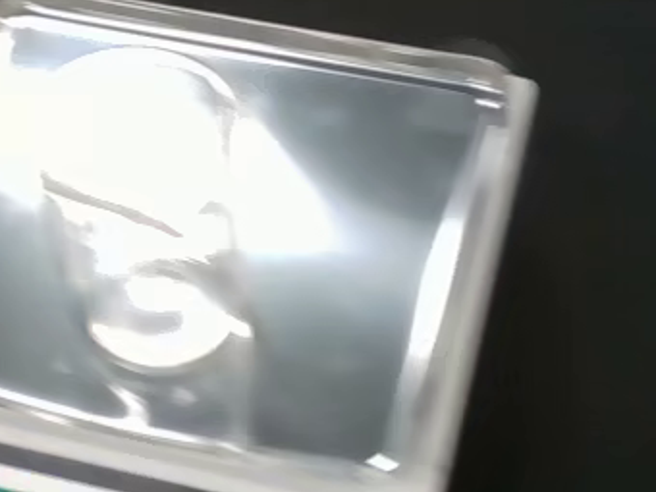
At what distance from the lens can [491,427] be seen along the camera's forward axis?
0.400 m

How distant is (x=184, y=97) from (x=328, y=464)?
141mm

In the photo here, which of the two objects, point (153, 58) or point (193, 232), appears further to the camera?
point (153, 58)

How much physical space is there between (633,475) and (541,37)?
201 mm

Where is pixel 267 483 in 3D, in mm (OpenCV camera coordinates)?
(-17, 67, 328)

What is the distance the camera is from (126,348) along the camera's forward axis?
1.100 ft

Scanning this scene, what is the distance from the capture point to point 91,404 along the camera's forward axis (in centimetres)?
32.3

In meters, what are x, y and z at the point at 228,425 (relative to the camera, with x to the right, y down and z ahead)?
(-0.027, 0.049, 0.320)

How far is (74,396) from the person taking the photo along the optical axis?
1.062 feet

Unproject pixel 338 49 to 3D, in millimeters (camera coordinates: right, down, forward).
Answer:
(3, -66, 402)

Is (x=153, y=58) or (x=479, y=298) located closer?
(x=479, y=298)

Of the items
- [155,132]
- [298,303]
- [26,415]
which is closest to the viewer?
[26,415]

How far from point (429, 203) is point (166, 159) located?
84 mm

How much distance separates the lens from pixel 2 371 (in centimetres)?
32.7

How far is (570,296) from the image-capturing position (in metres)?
0.432

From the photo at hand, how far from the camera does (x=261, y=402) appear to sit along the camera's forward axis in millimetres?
325

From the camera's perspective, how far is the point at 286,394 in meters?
0.327

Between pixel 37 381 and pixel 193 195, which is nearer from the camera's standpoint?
pixel 37 381

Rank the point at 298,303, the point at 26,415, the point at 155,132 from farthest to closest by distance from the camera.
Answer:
the point at 155,132, the point at 298,303, the point at 26,415

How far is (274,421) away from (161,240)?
0.072 meters

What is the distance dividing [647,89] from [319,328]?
0.217 meters

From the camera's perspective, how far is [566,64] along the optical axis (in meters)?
0.501

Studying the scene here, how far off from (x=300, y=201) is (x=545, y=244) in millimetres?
118
